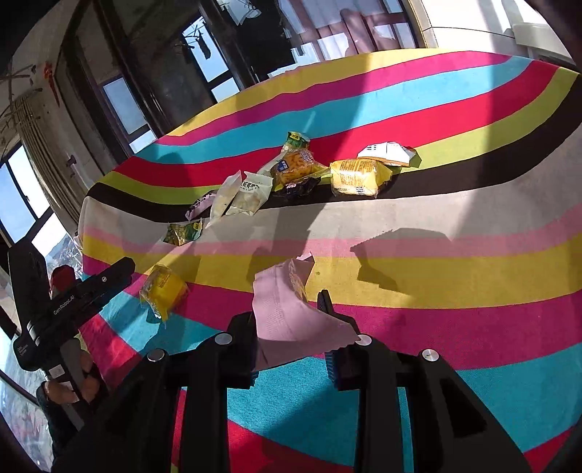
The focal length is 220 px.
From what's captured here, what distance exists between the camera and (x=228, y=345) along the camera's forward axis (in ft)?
0.247

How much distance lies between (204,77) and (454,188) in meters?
3.031

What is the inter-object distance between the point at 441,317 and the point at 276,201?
0.797 feet

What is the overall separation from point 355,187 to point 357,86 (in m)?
0.211

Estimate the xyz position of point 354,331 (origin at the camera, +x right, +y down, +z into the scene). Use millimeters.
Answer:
(26, 37, 86)

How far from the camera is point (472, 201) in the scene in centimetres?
16.3

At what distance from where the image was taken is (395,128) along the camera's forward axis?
26.5 cm

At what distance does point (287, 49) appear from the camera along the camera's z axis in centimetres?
112.1

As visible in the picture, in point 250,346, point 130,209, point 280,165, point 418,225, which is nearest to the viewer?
point 250,346

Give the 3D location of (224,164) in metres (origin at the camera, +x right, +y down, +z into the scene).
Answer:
(-0.139, -0.157, 0.423)

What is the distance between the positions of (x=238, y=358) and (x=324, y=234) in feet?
0.531

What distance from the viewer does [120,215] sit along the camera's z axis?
39.1cm

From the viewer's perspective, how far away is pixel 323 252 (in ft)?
0.659

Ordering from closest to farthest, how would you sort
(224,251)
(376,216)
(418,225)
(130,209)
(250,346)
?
(250,346), (418,225), (376,216), (224,251), (130,209)

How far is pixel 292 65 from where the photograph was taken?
123.8cm

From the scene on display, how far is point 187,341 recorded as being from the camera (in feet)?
0.581

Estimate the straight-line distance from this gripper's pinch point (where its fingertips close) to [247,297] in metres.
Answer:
0.079

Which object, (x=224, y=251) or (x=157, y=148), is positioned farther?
(x=157, y=148)

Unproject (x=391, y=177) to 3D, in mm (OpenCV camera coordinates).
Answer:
(117, -77, 239)

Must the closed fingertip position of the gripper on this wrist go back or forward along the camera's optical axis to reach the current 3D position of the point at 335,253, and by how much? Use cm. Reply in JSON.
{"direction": "forward", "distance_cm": 6.5}

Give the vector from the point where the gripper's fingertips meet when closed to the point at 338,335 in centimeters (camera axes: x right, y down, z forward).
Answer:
(1.7, 0.1, -4.6)

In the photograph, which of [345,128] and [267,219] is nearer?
[267,219]

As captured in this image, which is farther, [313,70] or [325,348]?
[313,70]

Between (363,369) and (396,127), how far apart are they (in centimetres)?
31.2

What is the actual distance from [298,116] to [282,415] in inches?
16.01

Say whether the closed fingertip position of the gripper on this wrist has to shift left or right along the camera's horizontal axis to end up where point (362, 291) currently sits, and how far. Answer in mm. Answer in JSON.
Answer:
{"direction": "right", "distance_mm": 50}

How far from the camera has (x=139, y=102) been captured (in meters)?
0.727
